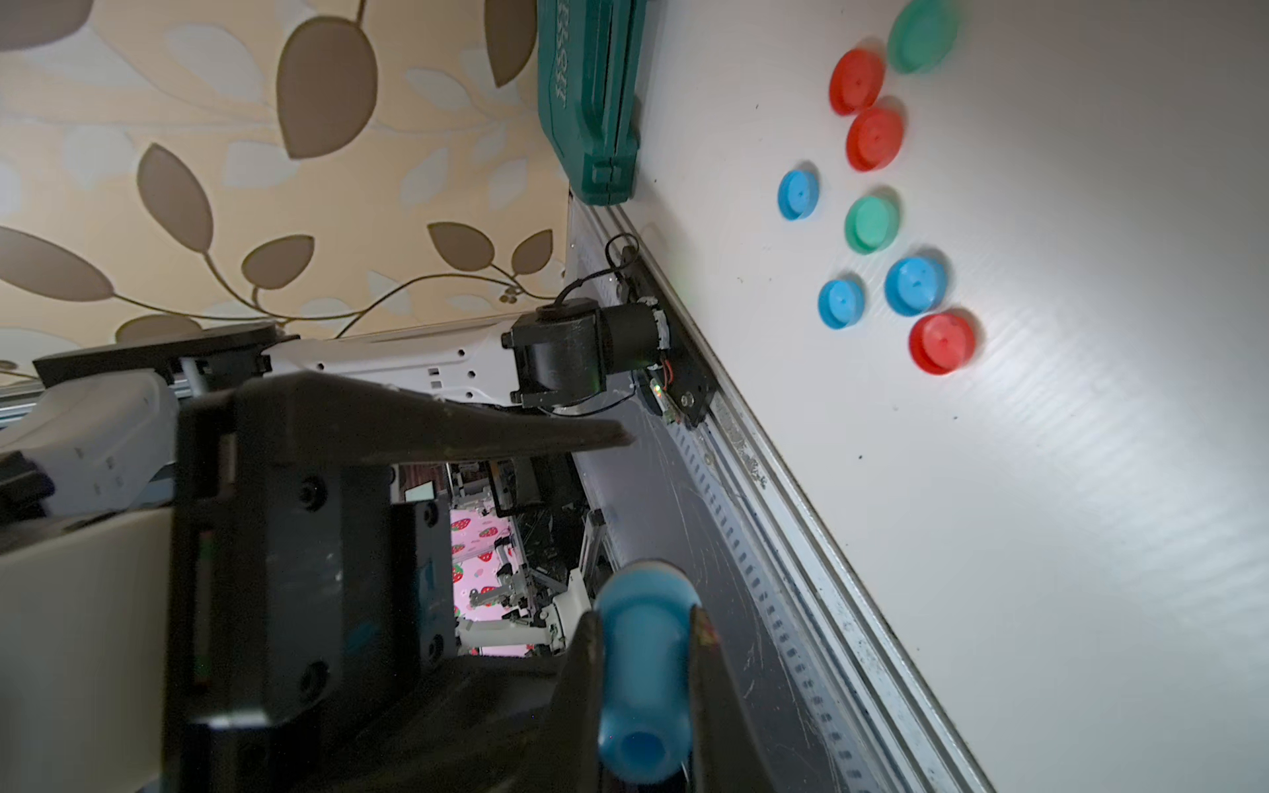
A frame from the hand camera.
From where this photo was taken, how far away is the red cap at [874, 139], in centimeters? The camera is 20.6 cm from the red cap at [874, 139].
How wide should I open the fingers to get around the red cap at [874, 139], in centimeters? Just about 2.6 cm.
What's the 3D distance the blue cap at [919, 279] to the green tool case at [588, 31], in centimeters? About 33.3 cm.
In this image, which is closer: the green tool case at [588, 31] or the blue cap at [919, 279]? The blue cap.
